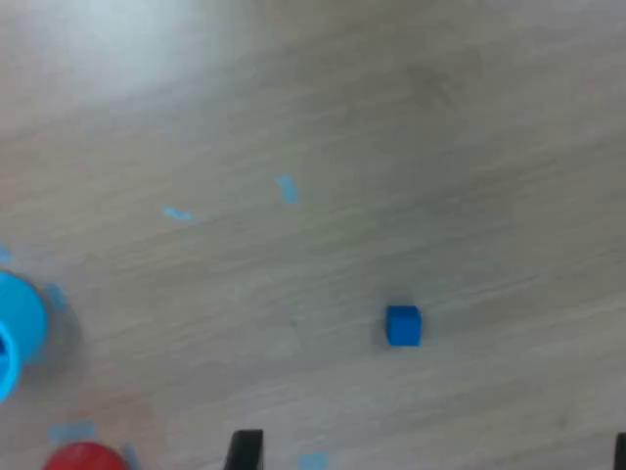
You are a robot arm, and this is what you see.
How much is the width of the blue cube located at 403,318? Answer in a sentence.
From the image, the width of the blue cube located at 403,318 is estimated at 1.1 inches.
